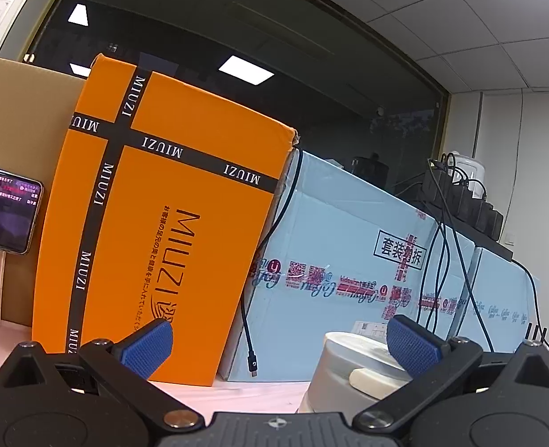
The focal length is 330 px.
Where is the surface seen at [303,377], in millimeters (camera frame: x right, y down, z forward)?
(41, 215, 431)

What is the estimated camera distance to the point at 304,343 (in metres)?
0.42

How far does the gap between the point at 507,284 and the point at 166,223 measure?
853 millimetres

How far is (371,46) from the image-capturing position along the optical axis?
8.185 ft

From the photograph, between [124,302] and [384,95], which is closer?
[124,302]

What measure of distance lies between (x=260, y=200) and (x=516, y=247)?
2536 millimetres

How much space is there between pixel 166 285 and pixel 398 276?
1.180ft

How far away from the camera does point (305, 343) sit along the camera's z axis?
1.384 ft

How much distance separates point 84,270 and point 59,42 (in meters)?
2.33

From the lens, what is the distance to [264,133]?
0.32 meters

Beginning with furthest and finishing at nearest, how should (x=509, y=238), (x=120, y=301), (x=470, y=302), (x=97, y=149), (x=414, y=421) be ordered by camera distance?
(x=509, y=238) → (x=470, y=302) → (x=120, y=301) → (x=97, y=149) → (x=414, y=421)

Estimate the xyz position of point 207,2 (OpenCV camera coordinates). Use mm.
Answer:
(-542, -1794, 2231)

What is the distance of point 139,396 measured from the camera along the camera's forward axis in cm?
6.7

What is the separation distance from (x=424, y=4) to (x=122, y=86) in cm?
245.8

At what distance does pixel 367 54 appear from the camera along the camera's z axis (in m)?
2.63

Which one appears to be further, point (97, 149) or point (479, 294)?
point (479, 294)

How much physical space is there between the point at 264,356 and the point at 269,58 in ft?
10.03

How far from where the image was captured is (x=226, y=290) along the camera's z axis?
336 millimetres

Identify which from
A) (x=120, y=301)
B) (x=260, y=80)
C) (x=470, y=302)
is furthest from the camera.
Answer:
(x=260, y=80)

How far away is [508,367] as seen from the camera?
0.07 metres

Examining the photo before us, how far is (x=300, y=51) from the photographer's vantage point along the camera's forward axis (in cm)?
281.7

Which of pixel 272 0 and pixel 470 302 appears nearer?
pixel 470 302

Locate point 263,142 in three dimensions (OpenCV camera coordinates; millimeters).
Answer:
(-11, -79, 321)
